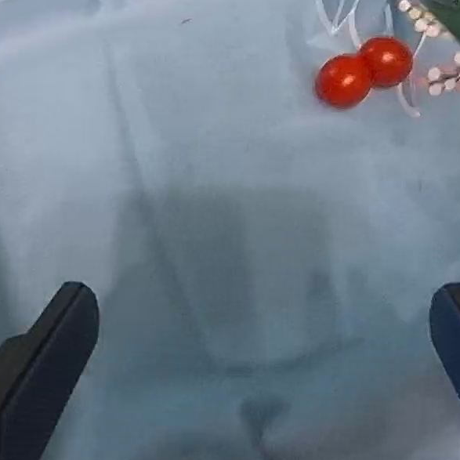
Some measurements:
Would a person facing the camera need to reach to their left to get the smooth glossy red tomato at pixel (345,81)?
a. no
b. yes
-> b. yes
Should someone behind the camera, looking the same way, grab the smooth glossy red tomato at pixel (345,81) with their left or right hand to avoid reaching across their body?
a. right
b. left
-> a. right
